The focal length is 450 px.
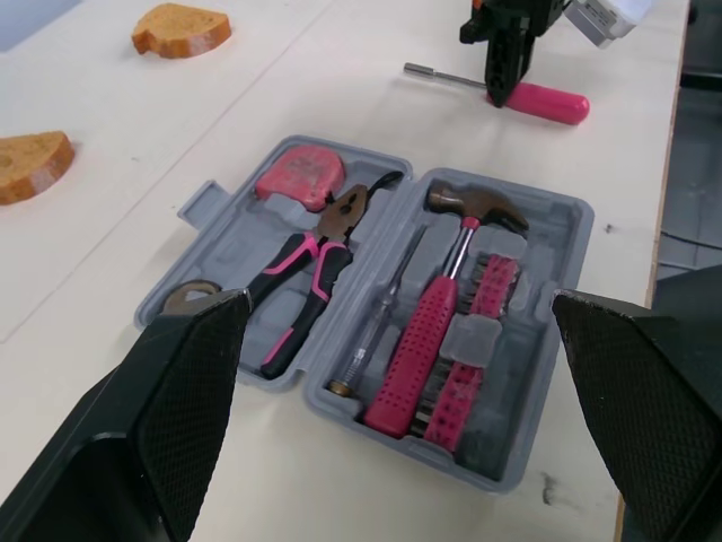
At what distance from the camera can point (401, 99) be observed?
0.429m

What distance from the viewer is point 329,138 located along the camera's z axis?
406 millimetres

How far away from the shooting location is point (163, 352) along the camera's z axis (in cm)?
6.7

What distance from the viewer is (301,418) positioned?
0.254 meters

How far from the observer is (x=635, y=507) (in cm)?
7.1

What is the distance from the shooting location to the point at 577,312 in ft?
0.312

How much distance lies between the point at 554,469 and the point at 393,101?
0.339 meters

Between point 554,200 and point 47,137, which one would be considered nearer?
point 554,200

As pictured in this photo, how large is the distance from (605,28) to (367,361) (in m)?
0.271

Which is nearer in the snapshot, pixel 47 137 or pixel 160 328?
pixel 160 328

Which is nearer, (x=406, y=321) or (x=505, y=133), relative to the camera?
(x=406, y=321)

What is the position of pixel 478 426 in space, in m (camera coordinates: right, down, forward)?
(0.062, 0.083, 0.235)

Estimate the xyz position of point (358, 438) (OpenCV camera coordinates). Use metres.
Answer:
(-0.002, 0.093, 0.244)

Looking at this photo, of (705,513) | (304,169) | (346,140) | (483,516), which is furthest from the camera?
(346,140)

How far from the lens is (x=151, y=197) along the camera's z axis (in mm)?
389

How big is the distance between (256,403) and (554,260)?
0.677ft

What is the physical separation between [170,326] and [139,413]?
19mm

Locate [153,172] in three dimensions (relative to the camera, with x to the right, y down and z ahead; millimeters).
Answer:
(-192, -89, 410)

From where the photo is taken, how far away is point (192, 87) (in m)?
0.491

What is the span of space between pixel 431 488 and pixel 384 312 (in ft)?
0.335

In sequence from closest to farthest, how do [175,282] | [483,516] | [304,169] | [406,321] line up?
[483,516]
[406,321]
[175,282]
[304,169]

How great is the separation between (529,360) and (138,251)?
0.971 feet

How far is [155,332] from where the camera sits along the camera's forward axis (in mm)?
72
